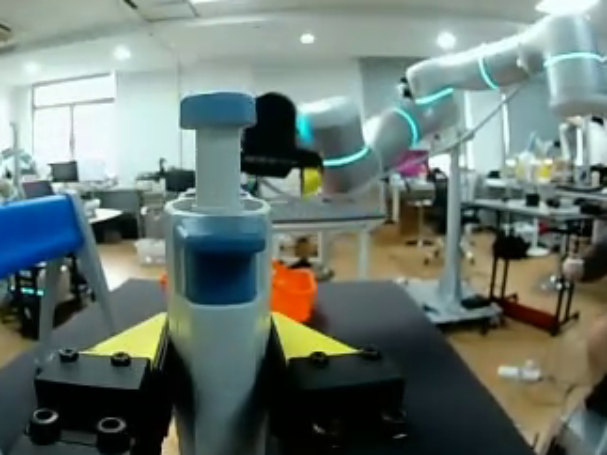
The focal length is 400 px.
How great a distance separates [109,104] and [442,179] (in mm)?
4786

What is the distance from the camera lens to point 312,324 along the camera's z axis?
75.2cm

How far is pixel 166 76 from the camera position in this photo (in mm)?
5173

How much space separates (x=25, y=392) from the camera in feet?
1.401

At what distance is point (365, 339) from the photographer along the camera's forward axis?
68.3 centimetres

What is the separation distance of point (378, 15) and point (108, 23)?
9.688ft

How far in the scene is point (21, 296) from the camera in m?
2.178

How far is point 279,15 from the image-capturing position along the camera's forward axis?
3710 millimetres

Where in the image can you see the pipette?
(220, 450)

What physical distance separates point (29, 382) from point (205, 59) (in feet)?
17.695

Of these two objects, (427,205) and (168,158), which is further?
(168,158)

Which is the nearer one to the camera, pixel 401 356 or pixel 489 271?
pixel 401 356

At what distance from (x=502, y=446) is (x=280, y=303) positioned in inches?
18.68

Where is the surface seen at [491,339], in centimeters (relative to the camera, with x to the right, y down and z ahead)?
(117.3, 70.5, 220.1)

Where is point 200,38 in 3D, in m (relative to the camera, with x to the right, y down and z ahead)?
(-1.161, -2.219, 4.207)

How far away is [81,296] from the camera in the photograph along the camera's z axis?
2.695 meters

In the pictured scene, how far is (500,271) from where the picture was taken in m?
3.544

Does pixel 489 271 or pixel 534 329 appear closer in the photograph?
pixel 534 329
